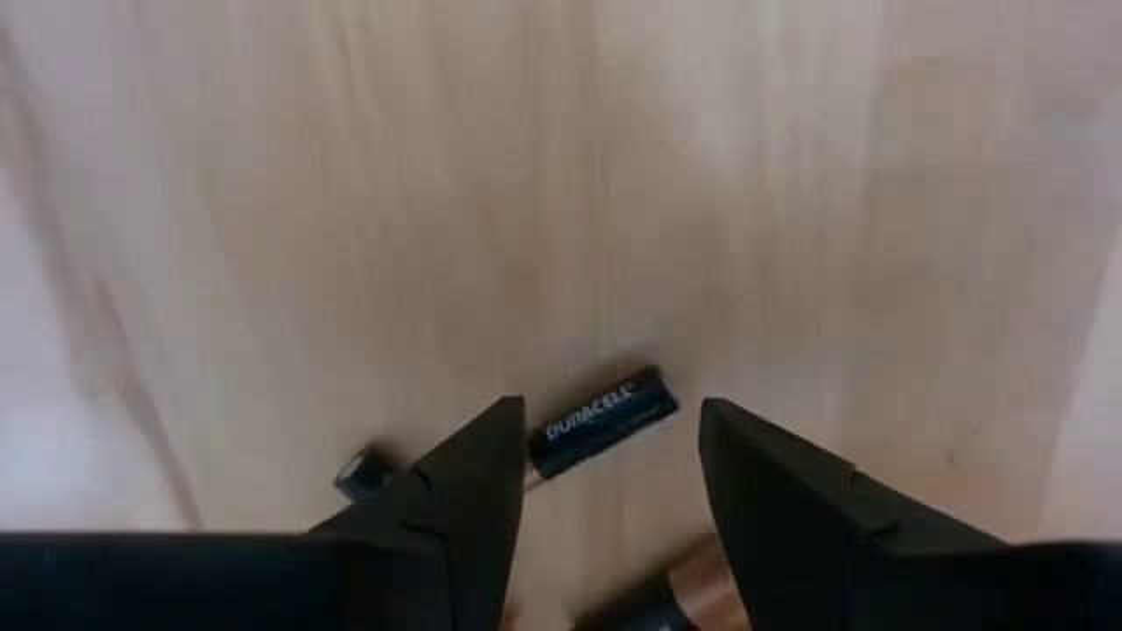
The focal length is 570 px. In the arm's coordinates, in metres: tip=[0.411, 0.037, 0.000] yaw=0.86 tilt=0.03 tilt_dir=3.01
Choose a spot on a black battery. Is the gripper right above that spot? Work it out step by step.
Black battery: pixel (602, 421)
Where the gripper would land: (618, 412)
Error right in the picture ≈ -0.003 m
Error up in the picture ≈ -0.003 m
Picture right, in the arm's axes = (cos(yaw), sin(yaw)) = (cos(0.86), sin(0.86)) = (0.652, 0.758)
Picture up, in the arm's axes = (-sin(yaw), cos(yaw)) = (-0.758, 0.652)
Move = error right × picture right + error up × picture up = -0.003 × (0.652, 0.758) + (-0.003) × (-0.758, 0.652) = (0.000, -0.004) m
Goal = tip + move = (0.411, 0.037) + (0.000, -0.004) = (0.411, 0.033) m
Length of the move = √(0.000² + (-0.004)²) = 0.004 m
Lined up (within 0.02 m)? 0.004 < 0.02, so yes
